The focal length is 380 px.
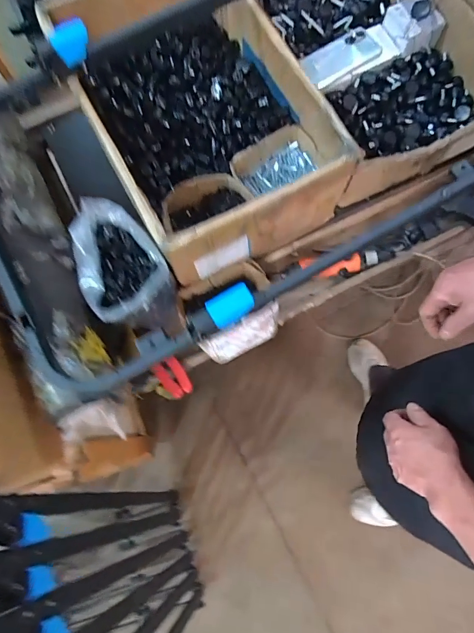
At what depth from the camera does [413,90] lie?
0.76 m

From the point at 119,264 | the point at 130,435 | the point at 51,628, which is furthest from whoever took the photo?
the point at 130,435

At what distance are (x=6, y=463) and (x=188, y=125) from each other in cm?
67.1

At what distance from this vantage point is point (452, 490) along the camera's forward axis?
434 millimetres

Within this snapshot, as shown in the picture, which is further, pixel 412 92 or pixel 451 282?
pixel 412 92

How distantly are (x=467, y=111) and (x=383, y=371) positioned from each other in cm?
72.9

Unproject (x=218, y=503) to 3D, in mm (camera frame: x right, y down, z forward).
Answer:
(-63, 642, 1261)

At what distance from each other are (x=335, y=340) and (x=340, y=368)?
0.336ft

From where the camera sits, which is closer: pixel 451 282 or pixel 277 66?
pixel 451 282

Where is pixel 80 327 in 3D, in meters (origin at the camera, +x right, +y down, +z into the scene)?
(-0.227, 0.016, 0.545)

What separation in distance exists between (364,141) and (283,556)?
1.25 metres

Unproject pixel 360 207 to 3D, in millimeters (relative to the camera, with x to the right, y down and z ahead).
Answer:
(248, -217, 763)

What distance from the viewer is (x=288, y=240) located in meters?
0.72

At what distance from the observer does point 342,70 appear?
29.39 inches

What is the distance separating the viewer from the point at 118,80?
2.498 feet

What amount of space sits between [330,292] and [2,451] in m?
0.59

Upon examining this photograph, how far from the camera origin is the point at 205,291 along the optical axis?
0.71 meters

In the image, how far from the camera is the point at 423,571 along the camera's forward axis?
1.16 metres

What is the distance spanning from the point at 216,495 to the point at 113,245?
3.249ft

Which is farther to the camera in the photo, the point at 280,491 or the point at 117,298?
the point at 280,491

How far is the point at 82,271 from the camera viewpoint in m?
0.58

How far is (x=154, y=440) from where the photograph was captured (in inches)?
48.97

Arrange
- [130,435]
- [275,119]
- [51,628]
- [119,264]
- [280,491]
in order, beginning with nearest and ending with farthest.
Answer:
[51,628], [119,264], [275,119], [130,435], [280,491]
